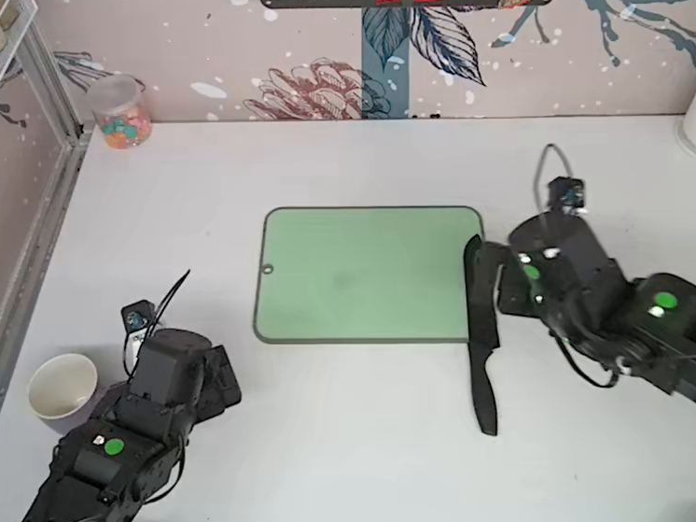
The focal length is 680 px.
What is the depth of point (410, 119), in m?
1.28
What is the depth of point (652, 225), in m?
1.08
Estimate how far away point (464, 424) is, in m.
0.89
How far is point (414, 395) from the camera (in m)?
0.89
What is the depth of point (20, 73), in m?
1.12
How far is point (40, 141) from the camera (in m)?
1.20
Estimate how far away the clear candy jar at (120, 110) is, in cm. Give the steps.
Real span ≈ 13.5 cm
Edge pixels: (113, 72), (128, 149)
Span in the image = √((128 - 113)² + (149 - 72)²) = 78 px
Depth = focal length · real span / span in the image = 680 · 13.5 / 78 = 117.7 cm
